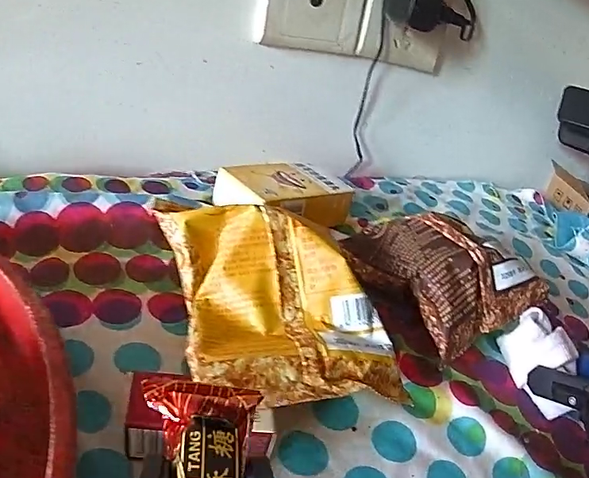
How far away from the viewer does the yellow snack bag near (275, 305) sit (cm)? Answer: about 24.5 centimetres
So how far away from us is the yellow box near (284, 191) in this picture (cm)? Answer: about 32.2 centimetres
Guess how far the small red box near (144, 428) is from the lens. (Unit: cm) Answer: about 17.4 centimetres
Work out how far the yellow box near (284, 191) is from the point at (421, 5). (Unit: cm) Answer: about 18.4 centimetres
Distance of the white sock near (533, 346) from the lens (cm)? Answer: about 28.0 centimetres
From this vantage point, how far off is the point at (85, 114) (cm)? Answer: about 34.2 centimetres
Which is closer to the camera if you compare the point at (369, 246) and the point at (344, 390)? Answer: the point at (344, 390)
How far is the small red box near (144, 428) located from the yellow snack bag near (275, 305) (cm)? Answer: about 9.5 centimetres
